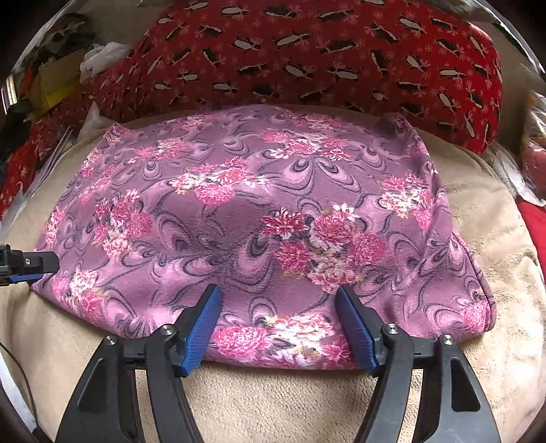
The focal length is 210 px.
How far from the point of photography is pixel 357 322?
8.0 cm

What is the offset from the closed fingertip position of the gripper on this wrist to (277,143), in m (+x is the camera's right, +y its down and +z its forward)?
(0.000, -0.110, 0.033)

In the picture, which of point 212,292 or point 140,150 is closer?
point 212,292

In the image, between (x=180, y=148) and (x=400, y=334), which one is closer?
(x=400, y=334)

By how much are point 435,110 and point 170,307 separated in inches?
17.62

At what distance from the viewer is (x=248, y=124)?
191 mm

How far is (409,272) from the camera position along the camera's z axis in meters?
0.107

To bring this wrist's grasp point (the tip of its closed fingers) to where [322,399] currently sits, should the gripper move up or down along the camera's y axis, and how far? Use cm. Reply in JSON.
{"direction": "down", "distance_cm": 4.1}

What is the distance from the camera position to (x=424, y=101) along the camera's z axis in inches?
9.38

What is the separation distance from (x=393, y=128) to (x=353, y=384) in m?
0.252

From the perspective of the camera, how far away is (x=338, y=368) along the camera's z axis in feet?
0.268

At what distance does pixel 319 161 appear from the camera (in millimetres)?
146

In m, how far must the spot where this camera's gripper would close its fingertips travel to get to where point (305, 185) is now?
0.068

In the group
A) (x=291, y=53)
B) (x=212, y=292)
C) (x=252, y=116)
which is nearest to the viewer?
(x=212, y=292)

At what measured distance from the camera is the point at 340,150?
0.160 m

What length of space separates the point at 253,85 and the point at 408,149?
0.281 metres

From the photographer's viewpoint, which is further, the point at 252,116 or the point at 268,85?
the point at 268,85

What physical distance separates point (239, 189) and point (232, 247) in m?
0.036

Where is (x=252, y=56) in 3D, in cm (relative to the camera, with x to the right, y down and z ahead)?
(-4.1, -29.8, 25.8)

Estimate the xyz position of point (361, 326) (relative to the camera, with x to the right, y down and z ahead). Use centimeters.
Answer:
(3.5, 3.9, 7.6)

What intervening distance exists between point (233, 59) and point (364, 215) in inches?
13.74

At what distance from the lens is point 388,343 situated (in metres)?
0.064

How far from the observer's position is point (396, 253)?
0.112 metres

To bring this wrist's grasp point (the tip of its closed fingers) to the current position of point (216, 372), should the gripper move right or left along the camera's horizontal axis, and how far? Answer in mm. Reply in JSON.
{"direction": "left", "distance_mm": 30}

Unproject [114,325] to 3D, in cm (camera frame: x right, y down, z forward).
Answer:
(-9.3, 5.3, 8.5)

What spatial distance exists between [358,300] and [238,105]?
385mm

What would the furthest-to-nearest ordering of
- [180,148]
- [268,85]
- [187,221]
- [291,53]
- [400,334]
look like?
[268,85]
[291,53]
[180,148]
[187,221]
[400,334]
